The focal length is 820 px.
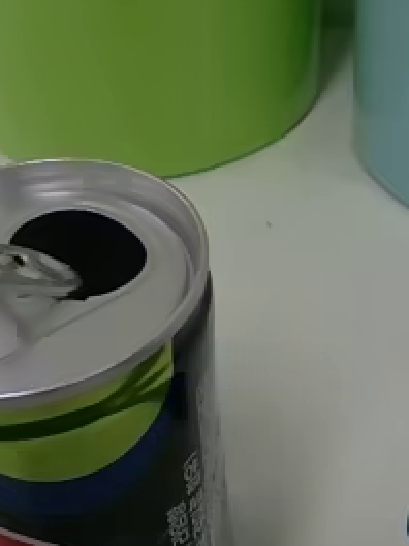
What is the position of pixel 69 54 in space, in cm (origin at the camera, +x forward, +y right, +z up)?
(27.6, -4.7, 7.5)

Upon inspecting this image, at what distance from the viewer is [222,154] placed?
12.20 inches

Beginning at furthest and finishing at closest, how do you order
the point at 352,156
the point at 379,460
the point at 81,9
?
the point at 352,156 > the point at 81,9 > the point at 379,460

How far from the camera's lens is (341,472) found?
0.205m

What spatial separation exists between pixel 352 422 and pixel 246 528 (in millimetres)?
42

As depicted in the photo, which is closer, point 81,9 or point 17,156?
point 81,9

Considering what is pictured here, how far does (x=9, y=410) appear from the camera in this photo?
9.5 centimetres

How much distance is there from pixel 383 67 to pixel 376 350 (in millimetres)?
94

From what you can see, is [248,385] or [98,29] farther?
[98,29]

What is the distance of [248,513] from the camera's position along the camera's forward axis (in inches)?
7.75

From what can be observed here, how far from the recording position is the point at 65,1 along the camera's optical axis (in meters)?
0.263

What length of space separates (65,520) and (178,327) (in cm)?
3.2

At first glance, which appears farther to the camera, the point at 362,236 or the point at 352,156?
the point at 352,156

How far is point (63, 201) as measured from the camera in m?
0.124

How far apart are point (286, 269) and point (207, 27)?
3.37 inches

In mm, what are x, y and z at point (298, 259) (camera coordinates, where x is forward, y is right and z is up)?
(268, 30, 4)

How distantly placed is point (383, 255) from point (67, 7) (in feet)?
0.428

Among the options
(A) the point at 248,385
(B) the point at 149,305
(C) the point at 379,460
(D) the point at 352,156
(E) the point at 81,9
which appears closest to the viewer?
(B) the point at 149,305

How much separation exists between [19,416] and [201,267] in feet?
0.100

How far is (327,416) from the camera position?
8.59 inches

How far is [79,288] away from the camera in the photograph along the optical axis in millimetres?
109

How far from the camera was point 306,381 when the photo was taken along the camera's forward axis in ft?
0.747

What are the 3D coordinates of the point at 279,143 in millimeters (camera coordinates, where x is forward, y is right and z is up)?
(322, 29, 50)
